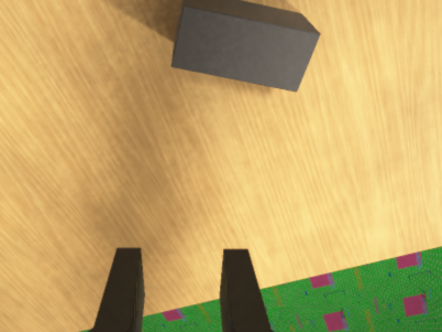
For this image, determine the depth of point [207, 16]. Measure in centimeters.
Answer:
20.0 cm
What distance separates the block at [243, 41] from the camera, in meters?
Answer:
0.209 m
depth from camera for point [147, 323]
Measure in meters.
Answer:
1.922 m
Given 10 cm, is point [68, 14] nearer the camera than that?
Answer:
nope
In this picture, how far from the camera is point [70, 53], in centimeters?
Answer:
24.7 cm
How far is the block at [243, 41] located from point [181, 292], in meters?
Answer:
0.272 m
